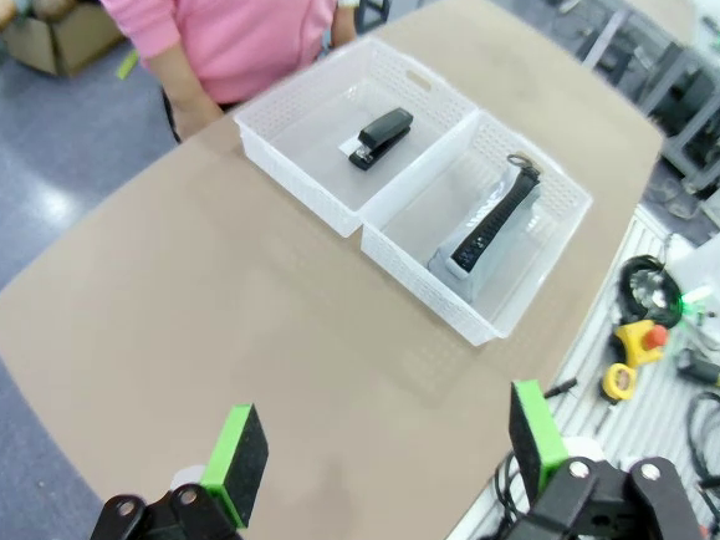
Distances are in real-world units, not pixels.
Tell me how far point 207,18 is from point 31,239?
1.349 m

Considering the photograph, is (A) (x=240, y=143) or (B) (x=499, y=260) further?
(A) (x=240, y=143)

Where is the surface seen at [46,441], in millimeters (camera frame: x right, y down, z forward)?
(-1018, 553, 1143)

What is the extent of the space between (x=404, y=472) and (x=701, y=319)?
2.371 ft

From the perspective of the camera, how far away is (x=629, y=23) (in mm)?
3068

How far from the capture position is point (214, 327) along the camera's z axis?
49.9cm

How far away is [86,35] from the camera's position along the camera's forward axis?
1706 mm

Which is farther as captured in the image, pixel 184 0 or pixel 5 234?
pixel 5 234

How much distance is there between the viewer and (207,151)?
60.3 centimetres

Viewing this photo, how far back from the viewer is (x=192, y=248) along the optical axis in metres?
0.537

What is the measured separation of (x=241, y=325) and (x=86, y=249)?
0.234 metres

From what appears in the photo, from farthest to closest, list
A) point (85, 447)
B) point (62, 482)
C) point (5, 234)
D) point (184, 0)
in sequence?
1. point (5, 234)
2. point (62, 482)
3. point (184, 0)
4. point (85, 447)

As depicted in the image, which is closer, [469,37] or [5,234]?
[469,37]

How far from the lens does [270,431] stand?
0.460 m

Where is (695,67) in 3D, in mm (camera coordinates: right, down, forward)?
(1933, -1167, 1890)

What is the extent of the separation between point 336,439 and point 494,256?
288mm

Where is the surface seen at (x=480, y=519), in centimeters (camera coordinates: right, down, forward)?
(17.6, 35.8, 56.8)

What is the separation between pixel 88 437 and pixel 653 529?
1.700 feet

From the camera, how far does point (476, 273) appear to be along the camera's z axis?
0.523m

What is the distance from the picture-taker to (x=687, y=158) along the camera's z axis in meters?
2.056

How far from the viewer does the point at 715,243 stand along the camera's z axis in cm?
70.8

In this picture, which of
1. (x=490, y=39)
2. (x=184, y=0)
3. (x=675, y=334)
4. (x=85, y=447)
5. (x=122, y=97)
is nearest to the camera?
(x=85, y=447)

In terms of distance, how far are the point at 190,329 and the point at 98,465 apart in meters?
0.193
